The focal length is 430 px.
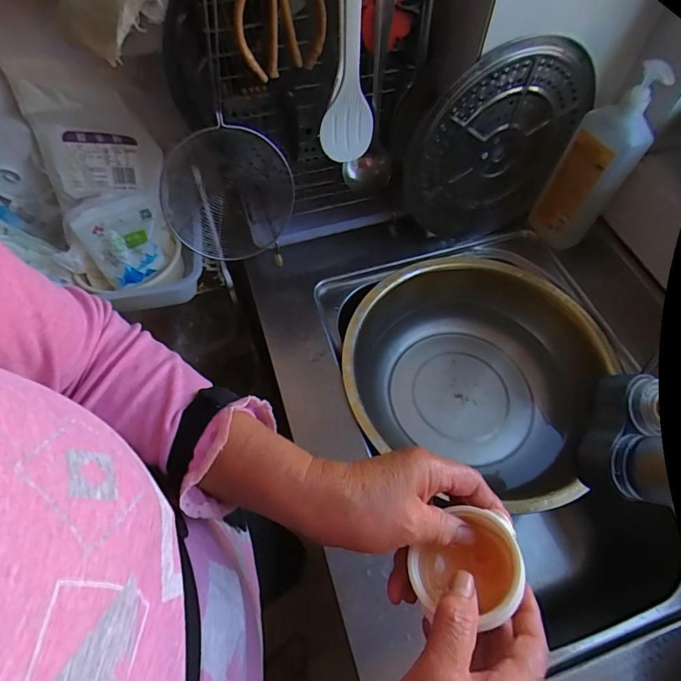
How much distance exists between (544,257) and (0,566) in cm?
75.3

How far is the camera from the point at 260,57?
1.546 feet

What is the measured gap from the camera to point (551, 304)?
678 millimetres

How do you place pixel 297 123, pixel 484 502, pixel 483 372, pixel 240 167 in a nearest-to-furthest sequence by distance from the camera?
pixel 484 502, pixel 297 123, pixel 240 167, pixel 483 372

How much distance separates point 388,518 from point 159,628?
12.9 centimetres

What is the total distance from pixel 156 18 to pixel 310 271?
15.01 inches

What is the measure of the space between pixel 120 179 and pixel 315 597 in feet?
3.589

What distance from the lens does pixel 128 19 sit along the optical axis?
0.390 metres

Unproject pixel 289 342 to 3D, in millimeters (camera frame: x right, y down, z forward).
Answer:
(-75, 4, 629)

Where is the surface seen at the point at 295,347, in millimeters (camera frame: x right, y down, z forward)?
(-65, 10, 619)

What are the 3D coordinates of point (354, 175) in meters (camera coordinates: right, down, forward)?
(0.020, -0.230, 0.594)

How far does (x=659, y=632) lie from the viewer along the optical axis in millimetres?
446

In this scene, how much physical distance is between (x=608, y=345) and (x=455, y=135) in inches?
15.17

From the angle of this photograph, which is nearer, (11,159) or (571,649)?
(571,649)

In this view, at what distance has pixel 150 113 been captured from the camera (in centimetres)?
59.3

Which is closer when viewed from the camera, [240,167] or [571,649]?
[571,649]

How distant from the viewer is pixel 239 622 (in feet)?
0.858

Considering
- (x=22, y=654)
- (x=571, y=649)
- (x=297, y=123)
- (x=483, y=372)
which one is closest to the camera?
(x=22, y=654)

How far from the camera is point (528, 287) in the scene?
0.685 meters

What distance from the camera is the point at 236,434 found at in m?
0.284

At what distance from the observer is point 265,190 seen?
68.8cm

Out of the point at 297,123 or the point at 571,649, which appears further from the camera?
the point at 297,123

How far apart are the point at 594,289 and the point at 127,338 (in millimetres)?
733
